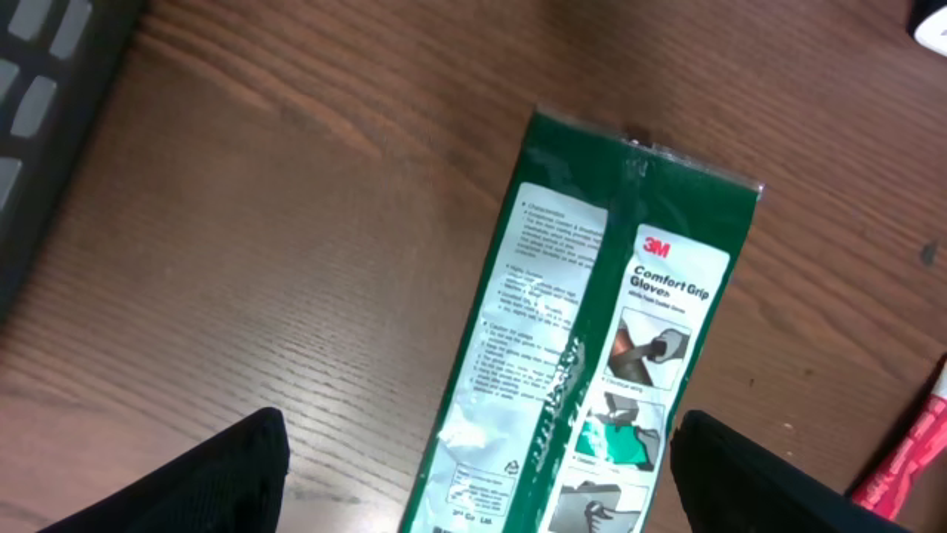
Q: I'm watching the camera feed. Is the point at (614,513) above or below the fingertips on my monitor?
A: below
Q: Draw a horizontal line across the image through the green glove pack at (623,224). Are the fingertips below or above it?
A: below
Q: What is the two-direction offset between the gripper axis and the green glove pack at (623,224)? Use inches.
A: right: 3.2 inches, then down: 0.9 inches
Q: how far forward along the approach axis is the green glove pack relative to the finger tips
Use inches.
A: approx. 7.0 inches
